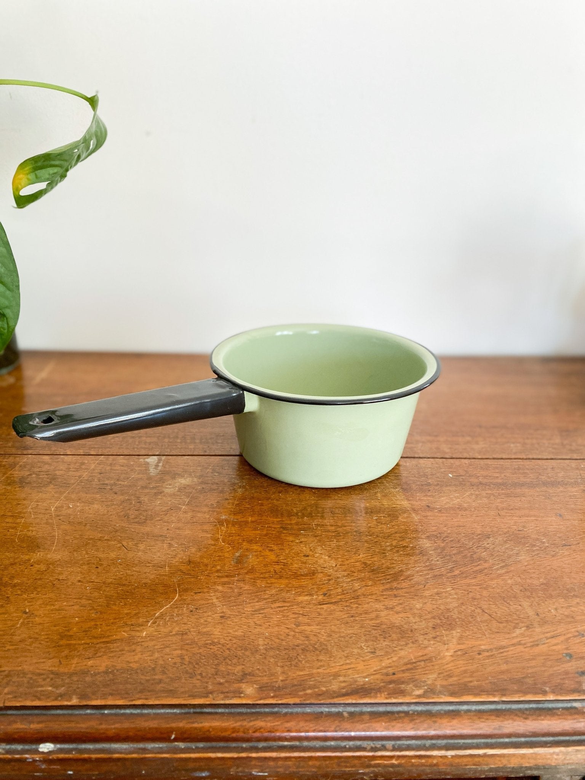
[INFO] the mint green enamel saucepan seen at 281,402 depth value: 55.7 cm
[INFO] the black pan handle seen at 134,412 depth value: 53.8 cm
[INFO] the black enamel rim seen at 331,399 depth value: 54.4 cm
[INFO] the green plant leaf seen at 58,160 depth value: 57.1 cm
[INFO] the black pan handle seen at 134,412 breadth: 2.4 cm
